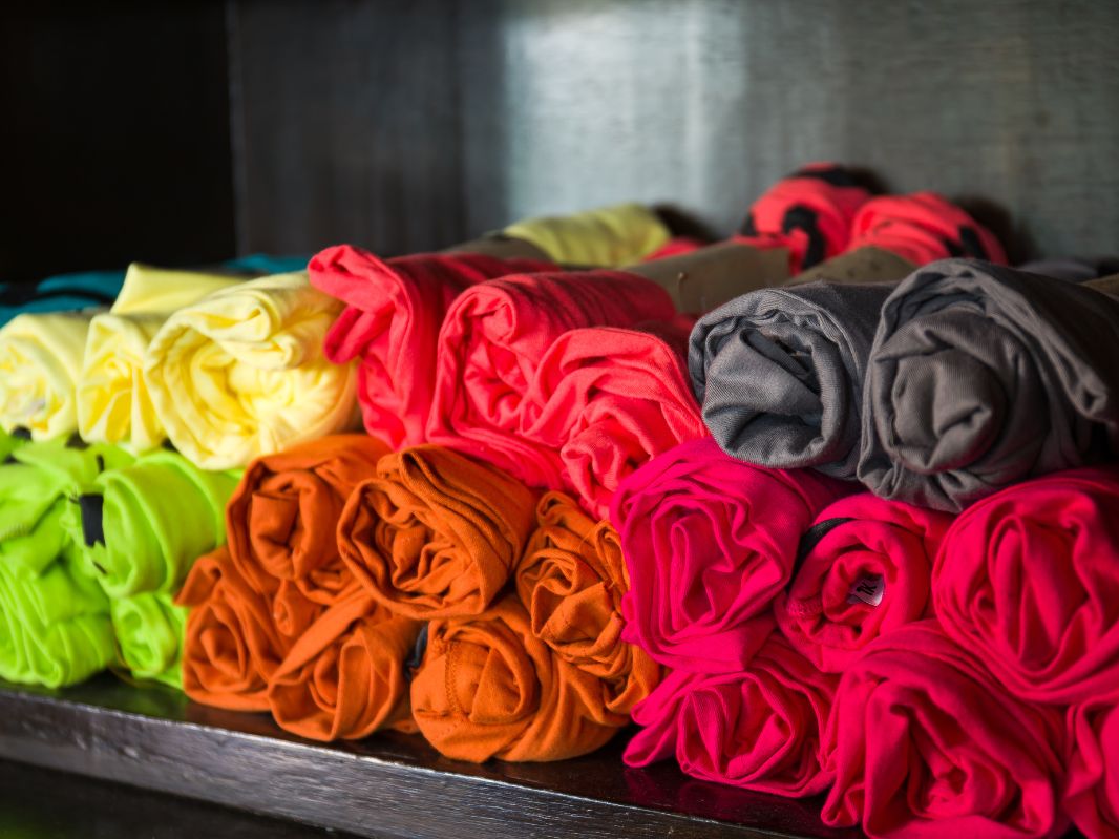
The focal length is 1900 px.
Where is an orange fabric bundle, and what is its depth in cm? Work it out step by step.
Position in the image: (582, 600)
Opposite edges: (542, 499), (628, 711)
Span in the image = sqrt((628 - 542)^2 + (711 - 499)^2) = 229 px
Real span ≈ 10.8 cm
Depth = focal length * real span / span in the image = 1900 * 10.8 / 229 = 89.6 cm
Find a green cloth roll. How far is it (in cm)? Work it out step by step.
Position in the image: (151, 522)
Opposite edges: (89, 561), (238, 470)
Span in the image = sqrt((238 - 89)^2 + (561 - 470)^2) = 175 px
Real span ≈ 9.0 cm
Depth = focal length * real span / span in the image = 1900 * 9.0 / 175 = 97.7 cm
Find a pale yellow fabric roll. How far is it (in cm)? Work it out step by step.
Position in the image: (248, 372)
Opposite edges: (157, 410), (341, 307)
Span in the image = sqrt((341 - 157)^2 + (410 - 307)^2) = 211 px
Real span ≈ 10.9 cm
Depth = focal length * real span / span in the image = 1900 * 10.9 / 211 = 98.2 cm
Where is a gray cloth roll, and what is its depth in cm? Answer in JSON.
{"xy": [1034, 373], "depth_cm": 77.3}
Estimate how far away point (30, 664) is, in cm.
102.8
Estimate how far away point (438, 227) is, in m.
1.455
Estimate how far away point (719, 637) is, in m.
0.858
